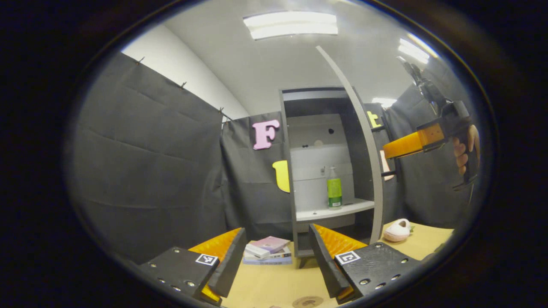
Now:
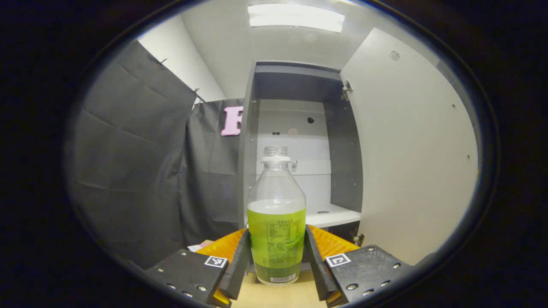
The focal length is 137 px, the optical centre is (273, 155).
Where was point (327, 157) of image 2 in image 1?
[348, 161]
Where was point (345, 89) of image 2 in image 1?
[354, 106]
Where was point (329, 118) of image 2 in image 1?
[346, 127]
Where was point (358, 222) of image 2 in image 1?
[373, 209]
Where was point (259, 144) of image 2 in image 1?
[293, 157]
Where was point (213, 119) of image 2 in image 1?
[244, 135]
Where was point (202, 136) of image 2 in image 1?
[237, 152]
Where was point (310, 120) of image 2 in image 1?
[330, 131]
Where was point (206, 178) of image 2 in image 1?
[248, 188]
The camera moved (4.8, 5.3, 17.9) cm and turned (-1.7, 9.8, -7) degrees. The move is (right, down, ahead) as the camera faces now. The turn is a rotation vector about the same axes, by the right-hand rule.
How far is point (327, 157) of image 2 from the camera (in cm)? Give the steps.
In image 1: (348, 161)
Lens distortion: too large to triangulate
Depth by eye: about 67.5 cm
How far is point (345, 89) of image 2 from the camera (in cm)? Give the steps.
In image 1: (354, 106)
Lens distortion: too large to triangulate
Depth by eye: about 44.2 cm
